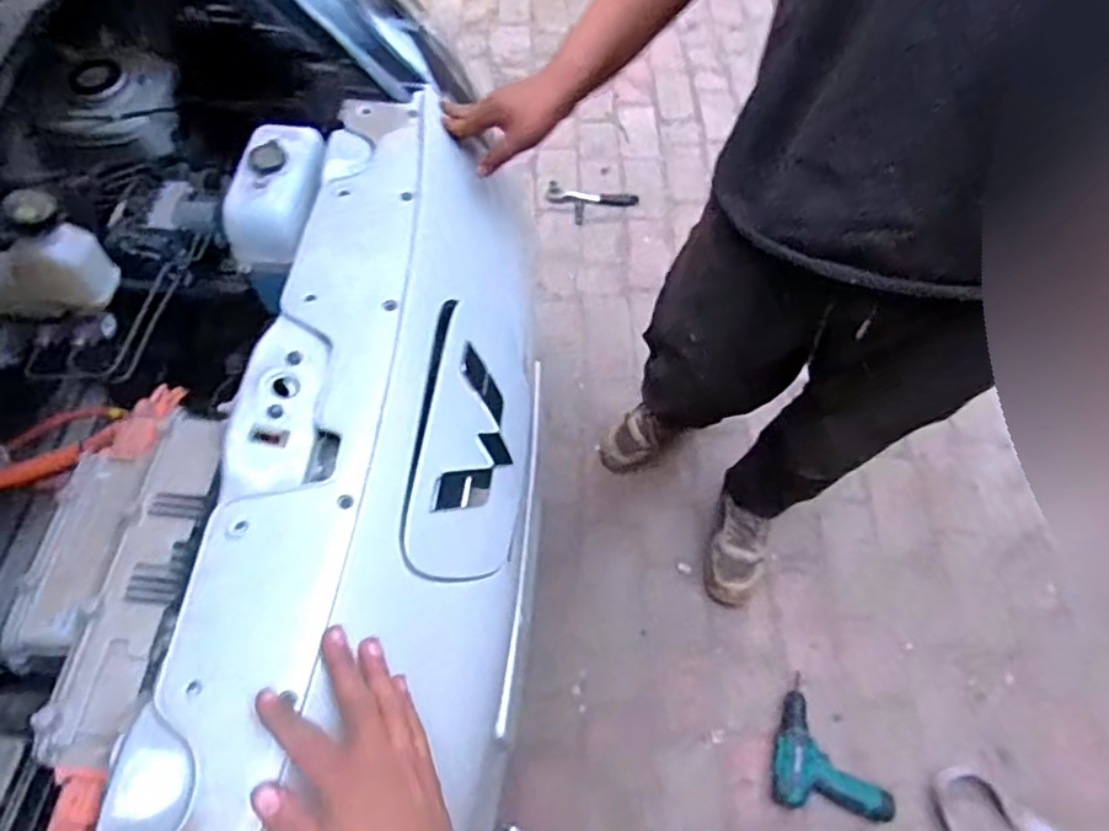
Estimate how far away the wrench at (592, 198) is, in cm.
181.7
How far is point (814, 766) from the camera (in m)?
1.171
